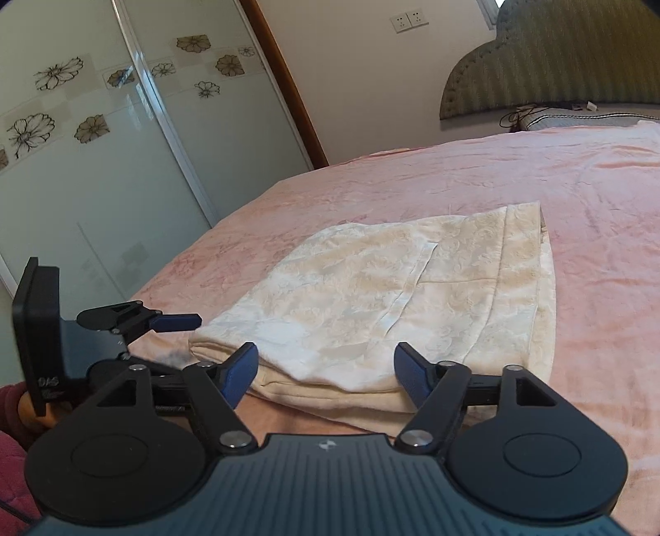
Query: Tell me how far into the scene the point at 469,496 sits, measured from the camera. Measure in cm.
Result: Estimated at 4.0 cm.
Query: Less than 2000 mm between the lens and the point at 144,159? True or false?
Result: true
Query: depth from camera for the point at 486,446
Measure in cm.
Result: It's 5.1 cm away.
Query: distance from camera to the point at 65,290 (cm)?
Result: Approximately 68.4 cm.
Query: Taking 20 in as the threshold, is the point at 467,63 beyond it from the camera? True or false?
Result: true
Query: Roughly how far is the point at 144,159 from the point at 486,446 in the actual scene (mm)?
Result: Looks like 1182 mm.
